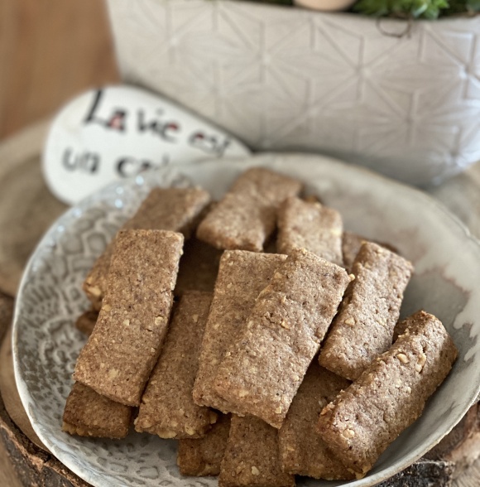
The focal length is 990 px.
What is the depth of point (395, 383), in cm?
35.7
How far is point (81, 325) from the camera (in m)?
0.416
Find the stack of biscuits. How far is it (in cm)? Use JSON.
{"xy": [255, 337], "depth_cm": 35.6}
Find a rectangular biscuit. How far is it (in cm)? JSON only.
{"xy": [280, 337], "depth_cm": 35.8}
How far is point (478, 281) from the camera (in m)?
0.399
